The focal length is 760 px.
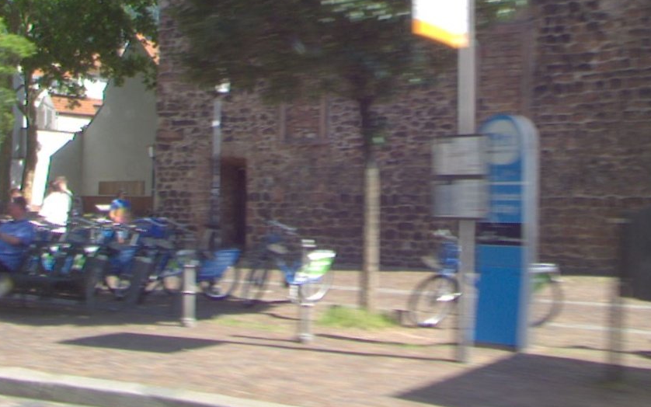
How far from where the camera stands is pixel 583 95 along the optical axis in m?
15.1

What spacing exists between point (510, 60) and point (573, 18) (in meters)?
1.54

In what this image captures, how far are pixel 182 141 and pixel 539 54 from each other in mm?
9584

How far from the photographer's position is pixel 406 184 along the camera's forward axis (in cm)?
1707

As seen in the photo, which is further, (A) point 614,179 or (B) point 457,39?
(A) point 614,179

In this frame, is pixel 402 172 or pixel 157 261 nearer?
pixel 157 261

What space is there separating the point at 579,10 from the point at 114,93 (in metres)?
45.6

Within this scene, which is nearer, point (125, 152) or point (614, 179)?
point (614, 179)

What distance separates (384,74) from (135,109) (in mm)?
48523

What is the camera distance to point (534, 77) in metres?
15.6

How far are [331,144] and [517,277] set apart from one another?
37.9ft

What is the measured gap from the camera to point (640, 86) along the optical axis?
573 inches

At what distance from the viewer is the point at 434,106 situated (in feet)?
54.9

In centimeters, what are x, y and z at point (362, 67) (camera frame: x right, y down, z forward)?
(39, -137, 795)

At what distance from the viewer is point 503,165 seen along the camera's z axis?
6.89 metres

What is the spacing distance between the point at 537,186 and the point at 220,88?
12.2ft

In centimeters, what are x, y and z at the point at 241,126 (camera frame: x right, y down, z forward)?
(-208, -186, 1935)

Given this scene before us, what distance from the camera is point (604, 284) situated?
538 inches

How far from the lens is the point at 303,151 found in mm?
18489

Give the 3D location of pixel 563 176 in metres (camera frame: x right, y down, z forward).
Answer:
(4.89, -0.53, 15.31)

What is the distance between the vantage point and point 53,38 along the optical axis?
143 ft

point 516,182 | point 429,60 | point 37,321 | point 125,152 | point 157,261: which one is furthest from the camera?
point 125,152

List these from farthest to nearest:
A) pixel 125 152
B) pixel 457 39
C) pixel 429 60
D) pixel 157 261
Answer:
pixel 125 152
pixel 157 261
pixel 429 60
pixel 457 39
